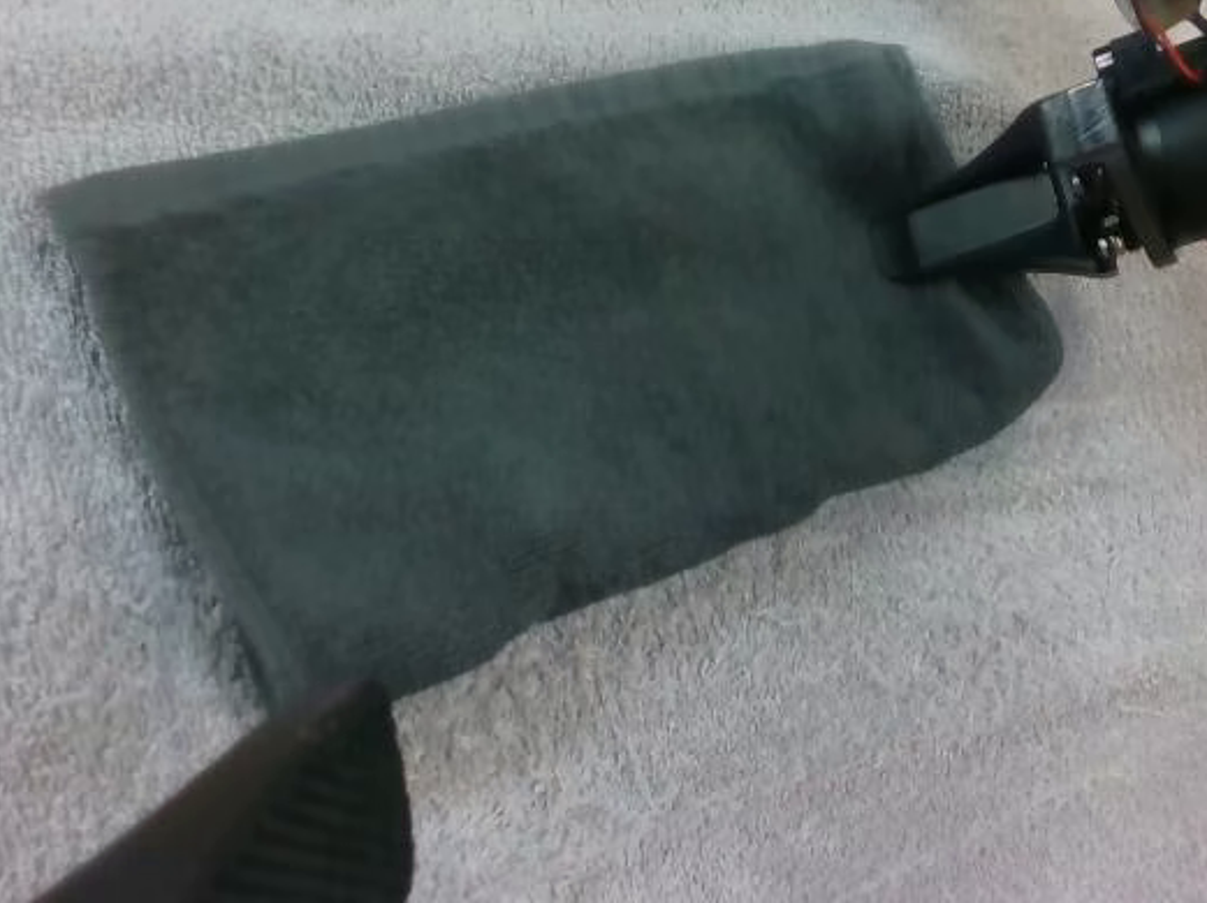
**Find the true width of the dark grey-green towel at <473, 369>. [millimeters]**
144 millimeters.

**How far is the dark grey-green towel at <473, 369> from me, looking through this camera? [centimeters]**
37.5 centimeters.

